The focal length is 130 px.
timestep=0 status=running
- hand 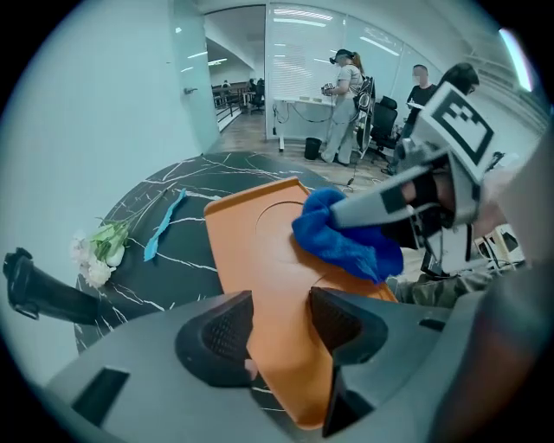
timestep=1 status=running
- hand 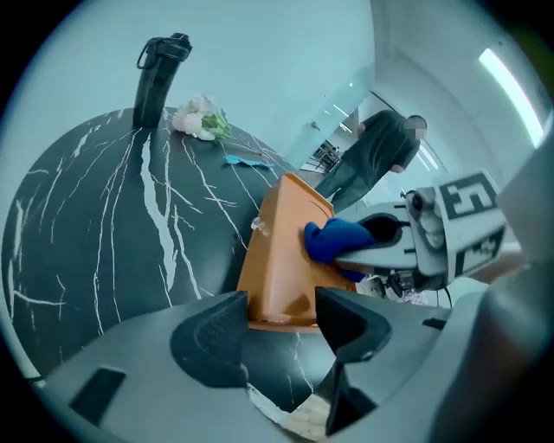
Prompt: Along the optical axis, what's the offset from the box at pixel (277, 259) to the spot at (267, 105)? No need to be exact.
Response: about 88 centimetres

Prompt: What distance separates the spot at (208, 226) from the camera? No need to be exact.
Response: about 17 centimetres

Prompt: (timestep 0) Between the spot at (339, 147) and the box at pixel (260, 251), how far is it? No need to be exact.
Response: about 199 centimetres

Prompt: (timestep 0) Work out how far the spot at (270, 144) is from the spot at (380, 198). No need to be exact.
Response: about 234 centimetres

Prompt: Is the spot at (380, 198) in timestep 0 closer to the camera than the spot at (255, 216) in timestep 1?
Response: yes

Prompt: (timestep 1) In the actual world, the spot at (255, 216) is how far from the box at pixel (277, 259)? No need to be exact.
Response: about 14 centimetres

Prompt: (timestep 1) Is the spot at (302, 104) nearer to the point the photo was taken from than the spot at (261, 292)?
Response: no

